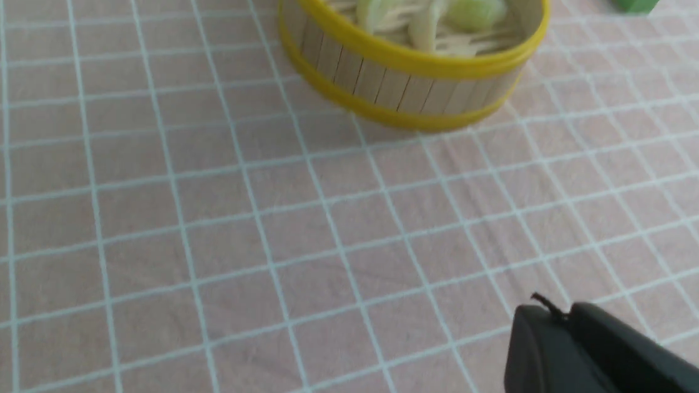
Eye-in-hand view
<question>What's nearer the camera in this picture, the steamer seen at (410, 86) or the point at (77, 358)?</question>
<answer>The point at (77, 358) is in front.</answer>
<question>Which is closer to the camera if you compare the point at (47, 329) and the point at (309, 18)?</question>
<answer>I'd say the point at (47, 329).</answer>
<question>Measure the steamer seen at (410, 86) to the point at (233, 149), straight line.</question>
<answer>It comes to 0.141 m.</answer>
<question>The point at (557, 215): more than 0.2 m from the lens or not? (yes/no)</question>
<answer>yes</answer>
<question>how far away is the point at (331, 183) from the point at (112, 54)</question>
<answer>The distance is about 0.204 m.</answer>
